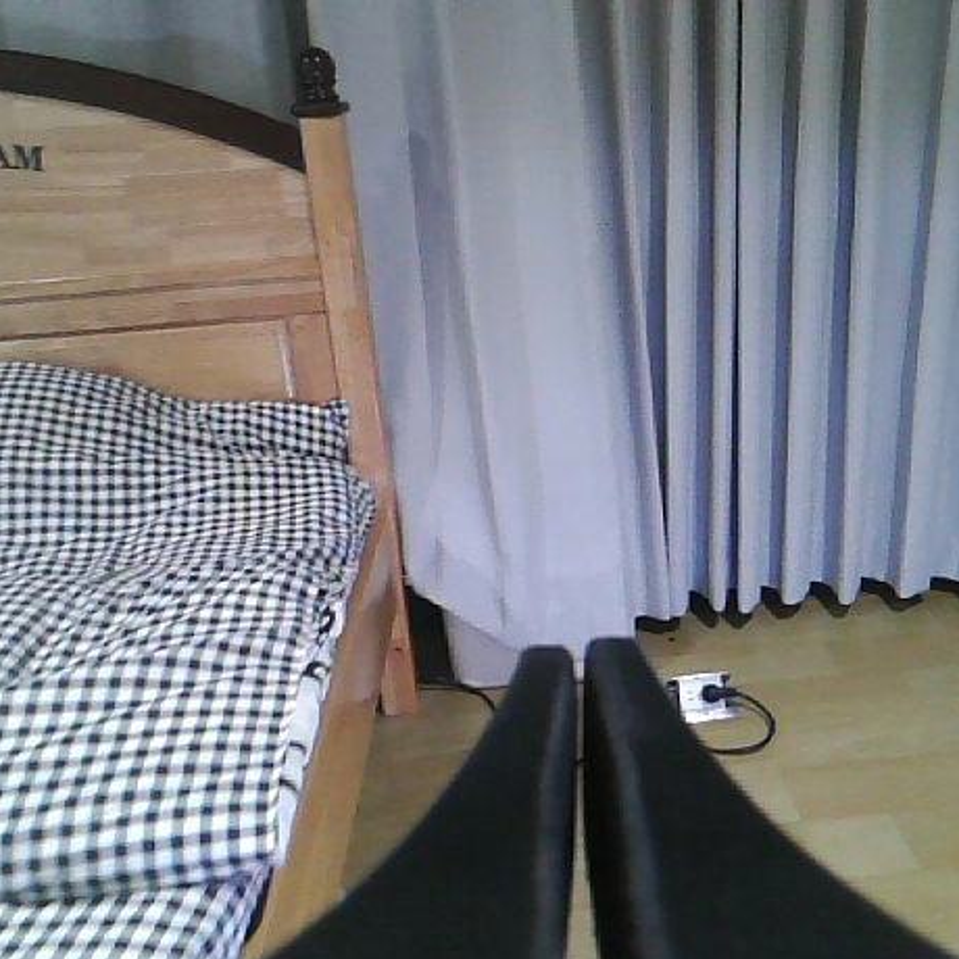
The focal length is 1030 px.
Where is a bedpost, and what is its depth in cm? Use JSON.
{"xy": [320, 113], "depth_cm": 153.3}
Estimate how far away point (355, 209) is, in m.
1.61
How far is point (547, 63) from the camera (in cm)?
168.0
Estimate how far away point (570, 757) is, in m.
0.09
